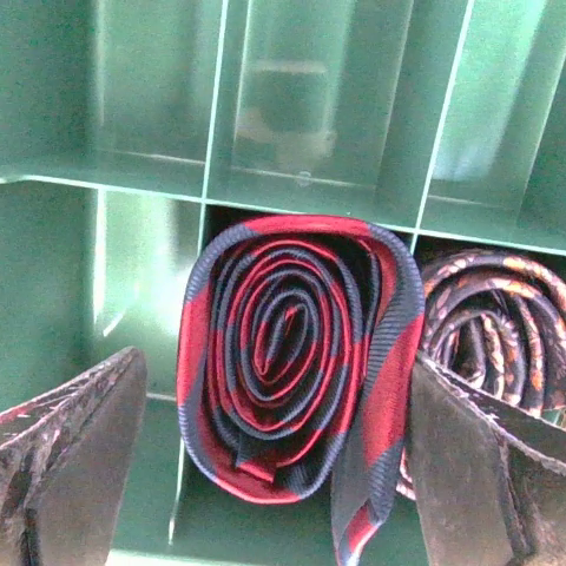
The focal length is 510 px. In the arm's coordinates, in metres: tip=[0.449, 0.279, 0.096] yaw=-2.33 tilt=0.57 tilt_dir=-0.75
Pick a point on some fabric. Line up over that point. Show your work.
Fabric: pixel (302, 329)
Spot straight below the gripper: (272, 320)
Error right in the picture ≈ 0.010 m
Error up in the picture ≈ -0.005 m
Picture right, in the arm's axes = (cos(yaw), sin(yaw)) = (cos(-2.33), sin(-2.33)) = (-0.688, -0.725)
Picture up, in the arm's axes = (-sin(yaw), cos(yaw)) = (0.725, -0.688)
Move = error right × picture right + error up × picture up = 0.010 × (-0.688, -0.725) + (-0.005) × (0.725, -0.688) = (-0.011, -0.004) m
Target = tip + move = (0.449, 0.279) + (-0.011, -0.004) = (0.438, 0.275) m
Distance to move = √((-0.011)² + (-0.004)²) = 0.012 m
Lined up before moving (within 0.02 m)? 0.012 < 0.02, so yes
